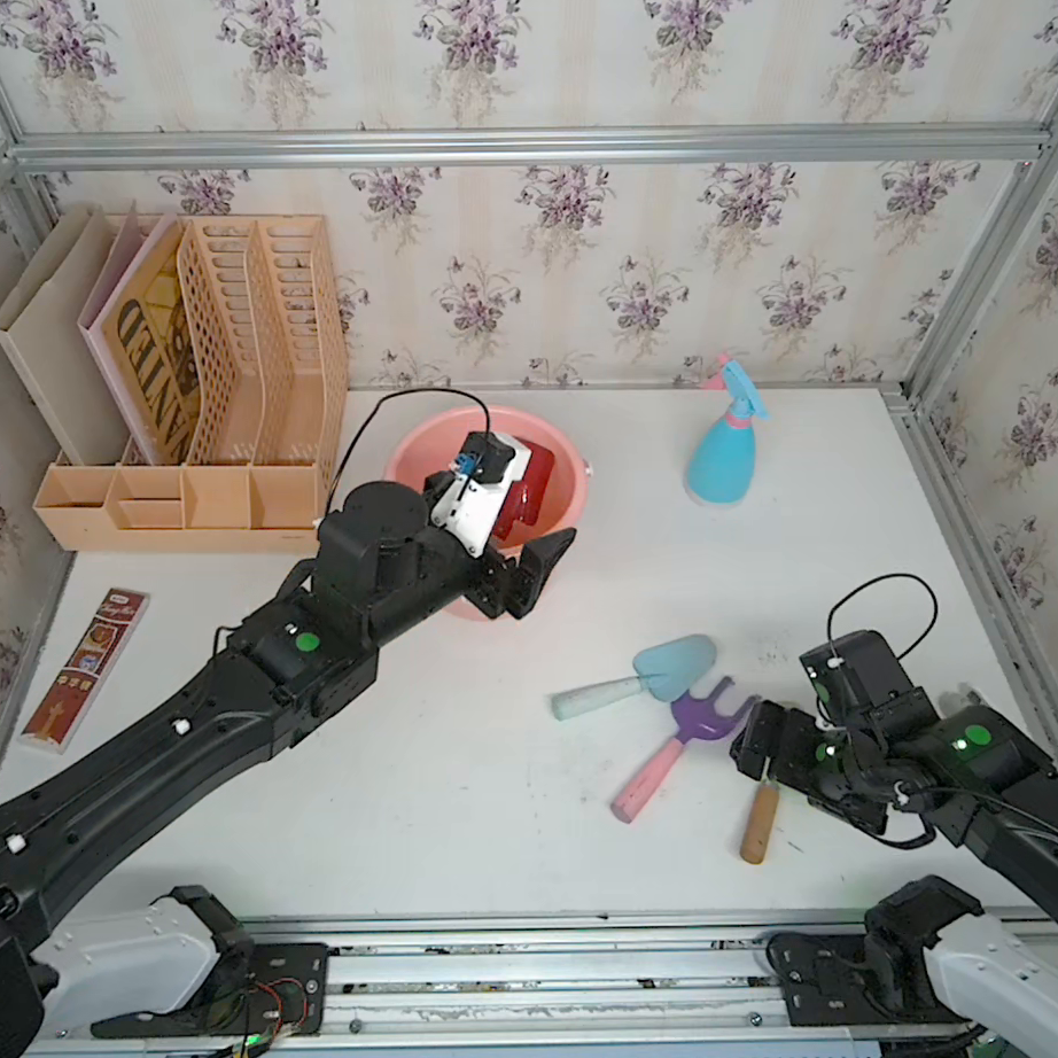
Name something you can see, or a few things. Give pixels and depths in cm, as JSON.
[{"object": "blue pink spray bottle", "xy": [722, 472], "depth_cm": 110.0}, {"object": "red brown flat box", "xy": [106, 633], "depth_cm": 95.8}, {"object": "purple rake pink handle", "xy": [692, 717], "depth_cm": 91.0}, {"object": "pink yellow magazine", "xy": [138, 323], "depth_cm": 94.4}, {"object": "beige plastic file organizer", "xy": [272, 281], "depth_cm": 110.6}]
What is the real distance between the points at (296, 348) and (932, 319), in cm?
90.8
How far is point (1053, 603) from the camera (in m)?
1.021
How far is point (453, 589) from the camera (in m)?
0.635
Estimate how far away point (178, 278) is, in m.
1.001
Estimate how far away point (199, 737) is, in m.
0.487
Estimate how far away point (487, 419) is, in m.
0.610
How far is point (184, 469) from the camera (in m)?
1.014
